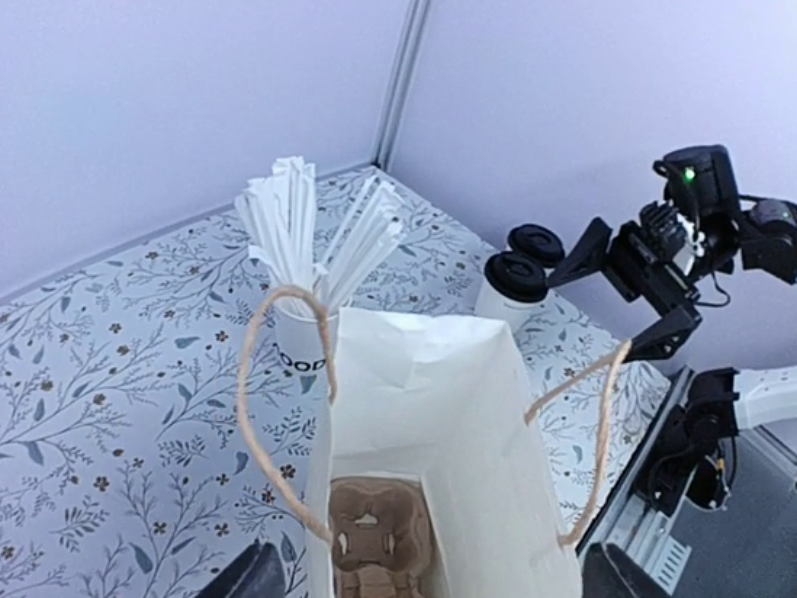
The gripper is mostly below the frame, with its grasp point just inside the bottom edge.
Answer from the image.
Say how far the tool tip is from the bag at pixel [430, 399]. I need it in millimeters. Tell me briefly.
Approximately 274 millimeters.
Robot self-check: advance 200 millimeters in gripper direction; still short of the brown pulp cup carrier at pixel [382, 530]?
yes
Before grasping the brown pulp cup carrier at pixel [382, 530], does the gripper need to go left?
yes
